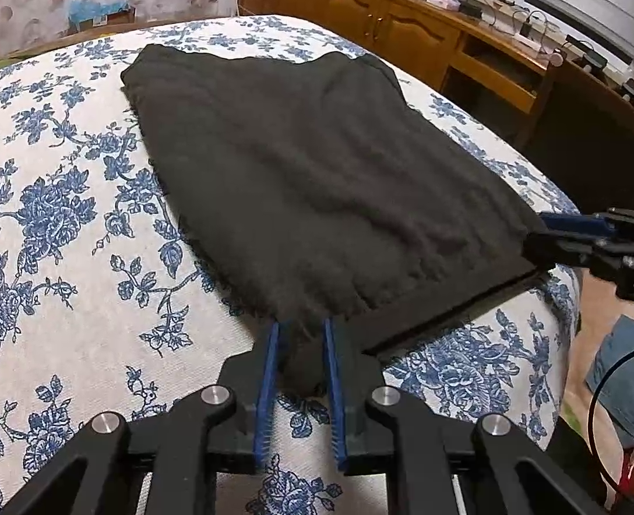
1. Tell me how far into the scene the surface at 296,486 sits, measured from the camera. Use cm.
Close to 10.2 cm.
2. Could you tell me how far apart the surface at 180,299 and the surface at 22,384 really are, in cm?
The distance is about 7.5 cm.
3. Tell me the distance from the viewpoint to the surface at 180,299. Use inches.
5.4 in or so.
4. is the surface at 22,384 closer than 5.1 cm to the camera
No.
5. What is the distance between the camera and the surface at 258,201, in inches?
Around 6.4 in.
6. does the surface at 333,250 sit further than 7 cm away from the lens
Yes.
